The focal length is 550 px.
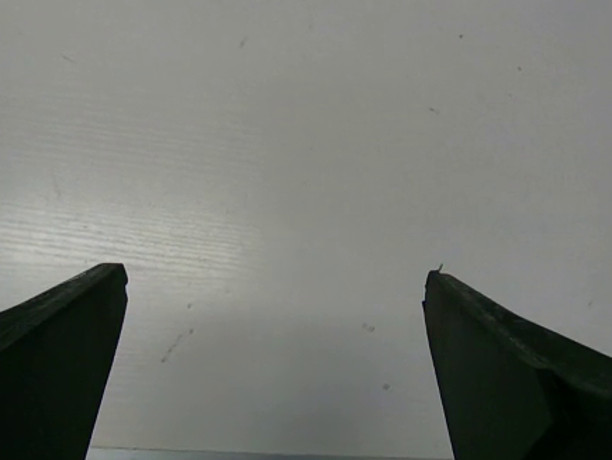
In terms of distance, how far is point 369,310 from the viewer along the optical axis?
1.215 feet

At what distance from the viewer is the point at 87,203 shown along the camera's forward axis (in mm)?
349

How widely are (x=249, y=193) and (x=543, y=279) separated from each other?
0.215 metres

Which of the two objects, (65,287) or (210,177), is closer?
(65,287)

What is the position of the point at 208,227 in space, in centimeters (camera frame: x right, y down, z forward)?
(-6.3, -0.2, 36.0)

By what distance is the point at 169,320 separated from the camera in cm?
34.9

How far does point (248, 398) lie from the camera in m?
0.352

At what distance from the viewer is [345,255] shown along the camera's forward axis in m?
0.372

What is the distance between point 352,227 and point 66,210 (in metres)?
0.186

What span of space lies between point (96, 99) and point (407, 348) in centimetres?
26.4

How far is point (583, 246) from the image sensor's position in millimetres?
401

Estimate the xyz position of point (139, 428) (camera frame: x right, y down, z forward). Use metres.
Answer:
(-0.102, 0.122, 0.339)

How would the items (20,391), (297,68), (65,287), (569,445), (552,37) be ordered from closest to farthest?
(569,445) < (20,391) < (65,287) < (297,68) < (552,37)

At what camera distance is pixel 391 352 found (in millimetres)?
370

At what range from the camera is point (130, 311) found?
346mm

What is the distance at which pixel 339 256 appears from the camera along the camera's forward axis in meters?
0.371

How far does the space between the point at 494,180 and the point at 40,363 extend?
0.353 meters

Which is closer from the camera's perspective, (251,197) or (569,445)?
(569,445)

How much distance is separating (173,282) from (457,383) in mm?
261

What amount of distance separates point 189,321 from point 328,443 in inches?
4.68

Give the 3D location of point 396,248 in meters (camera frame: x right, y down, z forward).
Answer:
(0.061, 0.012, 0.378)

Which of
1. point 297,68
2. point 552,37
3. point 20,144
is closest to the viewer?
point 20,144

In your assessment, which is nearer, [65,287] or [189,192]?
[65,287]
